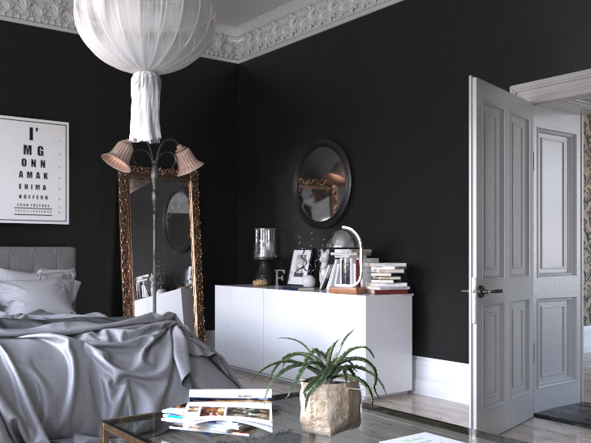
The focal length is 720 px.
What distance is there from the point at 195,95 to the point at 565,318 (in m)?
4.78

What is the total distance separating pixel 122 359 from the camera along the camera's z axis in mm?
4831

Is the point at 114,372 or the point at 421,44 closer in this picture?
the point at 114,372

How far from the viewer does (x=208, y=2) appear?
12.8 feet

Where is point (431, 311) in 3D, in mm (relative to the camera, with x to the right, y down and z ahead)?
(1177, 785, 6236)

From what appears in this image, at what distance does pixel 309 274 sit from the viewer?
7.09 meters

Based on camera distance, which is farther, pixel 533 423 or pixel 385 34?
pixel 385 34

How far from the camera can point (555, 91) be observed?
5.35 meters

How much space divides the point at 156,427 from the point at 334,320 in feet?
11.9

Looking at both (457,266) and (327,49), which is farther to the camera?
(327,49)

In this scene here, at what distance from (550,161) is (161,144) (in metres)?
3.75

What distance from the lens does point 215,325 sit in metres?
7.81

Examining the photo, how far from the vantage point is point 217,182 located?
8.53 metres

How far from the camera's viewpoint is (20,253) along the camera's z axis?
6.95 meters

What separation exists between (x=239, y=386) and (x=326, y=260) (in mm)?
1930

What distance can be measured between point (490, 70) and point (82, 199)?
426cm

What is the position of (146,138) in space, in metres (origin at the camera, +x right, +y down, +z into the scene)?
(-0.81, -0.45, 3.92)

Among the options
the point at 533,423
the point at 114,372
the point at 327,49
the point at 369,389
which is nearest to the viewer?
the point at 369,389

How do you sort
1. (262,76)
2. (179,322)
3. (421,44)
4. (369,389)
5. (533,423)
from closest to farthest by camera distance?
(369,389)
(533,423)
(179,322)
(421,44)
(262,76)

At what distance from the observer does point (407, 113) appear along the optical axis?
653 cm

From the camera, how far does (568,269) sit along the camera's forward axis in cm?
586

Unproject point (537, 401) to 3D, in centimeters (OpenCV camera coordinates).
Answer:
(185, 138, 550)

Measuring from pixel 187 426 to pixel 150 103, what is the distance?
2.02m
